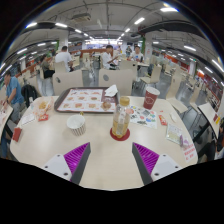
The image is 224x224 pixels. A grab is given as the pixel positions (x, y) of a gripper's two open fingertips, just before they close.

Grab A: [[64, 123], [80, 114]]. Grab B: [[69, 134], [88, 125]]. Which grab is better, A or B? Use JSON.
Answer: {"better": "B", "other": "slips"}

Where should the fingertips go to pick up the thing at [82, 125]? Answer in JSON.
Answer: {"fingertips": [[67, 128], [86, 122]]}

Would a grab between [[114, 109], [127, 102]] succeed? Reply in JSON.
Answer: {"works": true}

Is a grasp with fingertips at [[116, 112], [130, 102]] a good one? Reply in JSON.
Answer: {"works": true}

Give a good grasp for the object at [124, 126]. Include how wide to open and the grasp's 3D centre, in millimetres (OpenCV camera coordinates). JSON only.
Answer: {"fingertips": [[112, 106], [134, 110]], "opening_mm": 66, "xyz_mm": [32, -10, 260]}

